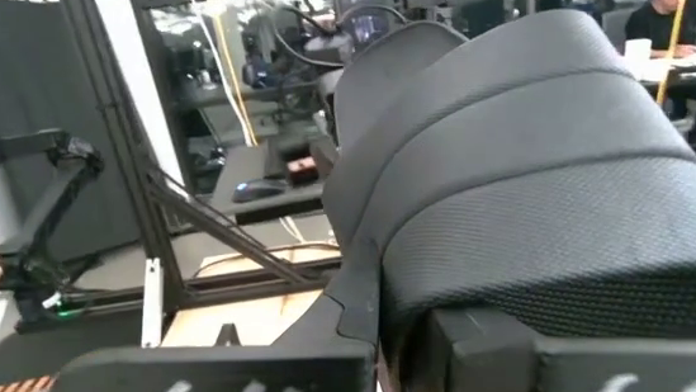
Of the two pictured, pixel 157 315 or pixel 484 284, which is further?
pixel 157 315

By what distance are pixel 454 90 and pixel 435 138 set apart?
0.01 meters

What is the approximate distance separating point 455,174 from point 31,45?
3.41m

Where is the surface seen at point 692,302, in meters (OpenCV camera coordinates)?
(0.056, 0.017, 0.066)

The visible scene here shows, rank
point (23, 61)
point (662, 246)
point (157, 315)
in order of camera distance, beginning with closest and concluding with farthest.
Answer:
point (662, 246) < point (157, 315) < point (23, 61)

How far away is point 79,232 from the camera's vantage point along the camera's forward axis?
108.39 inches

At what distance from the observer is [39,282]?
718 millimetres

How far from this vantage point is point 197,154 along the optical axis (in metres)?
3.80

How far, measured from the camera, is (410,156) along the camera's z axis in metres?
0.10

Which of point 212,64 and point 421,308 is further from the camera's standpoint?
point 212,64

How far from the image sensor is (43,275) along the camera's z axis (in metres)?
0.72

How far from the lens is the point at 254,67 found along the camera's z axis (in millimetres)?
3371

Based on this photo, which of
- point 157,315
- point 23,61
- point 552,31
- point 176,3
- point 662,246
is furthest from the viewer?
point 176,3

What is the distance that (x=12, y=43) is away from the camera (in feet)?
8.21

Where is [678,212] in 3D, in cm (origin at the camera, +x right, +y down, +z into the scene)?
(5.7, 0.3, 6.9)

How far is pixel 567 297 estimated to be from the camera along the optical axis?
0.07 metres

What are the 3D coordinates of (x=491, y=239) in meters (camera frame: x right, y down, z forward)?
(0.026, 0.008, 0.076)

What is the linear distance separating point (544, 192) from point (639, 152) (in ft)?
0.06

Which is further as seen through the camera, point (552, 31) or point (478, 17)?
point (478, 17)

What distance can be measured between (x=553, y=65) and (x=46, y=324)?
2.972 feet

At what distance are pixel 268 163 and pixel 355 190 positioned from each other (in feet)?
3.82

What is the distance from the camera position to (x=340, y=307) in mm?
70

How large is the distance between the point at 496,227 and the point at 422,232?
1.5 cm
